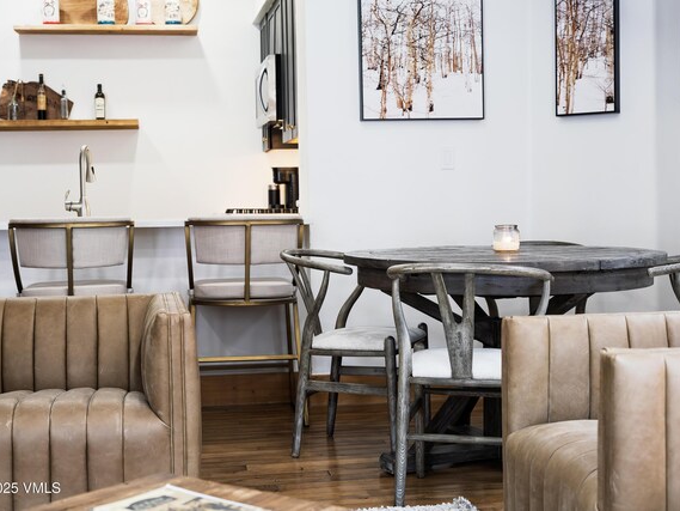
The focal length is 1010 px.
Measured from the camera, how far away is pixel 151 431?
9.26 feet

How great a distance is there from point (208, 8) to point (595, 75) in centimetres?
321

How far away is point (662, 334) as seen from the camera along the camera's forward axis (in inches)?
100

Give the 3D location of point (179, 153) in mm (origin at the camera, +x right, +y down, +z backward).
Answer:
(-1106, -702, -7028)

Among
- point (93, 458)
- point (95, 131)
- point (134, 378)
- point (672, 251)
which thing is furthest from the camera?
point (95, 131)

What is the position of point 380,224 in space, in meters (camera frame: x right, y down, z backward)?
(0.20, -0.15, -4.95)

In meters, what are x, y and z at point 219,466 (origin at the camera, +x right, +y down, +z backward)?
(-0.46, 0.81, -3.90)

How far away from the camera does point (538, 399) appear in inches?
101

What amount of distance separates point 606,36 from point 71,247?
2581mm

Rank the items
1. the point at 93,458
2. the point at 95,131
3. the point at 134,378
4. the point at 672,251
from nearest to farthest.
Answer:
the point at 93,458
the point at 134,378
the point at 672,251
the point at 95,131

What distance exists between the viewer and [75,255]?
4.41m

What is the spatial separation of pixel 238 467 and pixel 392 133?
187 centimetres

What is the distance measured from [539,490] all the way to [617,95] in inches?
107

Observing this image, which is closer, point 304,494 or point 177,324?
point 177,324

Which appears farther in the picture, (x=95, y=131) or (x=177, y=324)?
(x=95, y=131)

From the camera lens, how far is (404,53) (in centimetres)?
489

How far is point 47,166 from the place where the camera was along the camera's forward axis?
6914 mm

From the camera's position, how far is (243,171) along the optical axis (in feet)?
23.2

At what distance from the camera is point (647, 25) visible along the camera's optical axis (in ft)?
14.9

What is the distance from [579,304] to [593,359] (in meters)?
1.56

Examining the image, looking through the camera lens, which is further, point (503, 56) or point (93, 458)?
point (503, 56)

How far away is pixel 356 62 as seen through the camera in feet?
16.0

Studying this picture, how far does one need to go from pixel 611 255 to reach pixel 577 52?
1537 mm
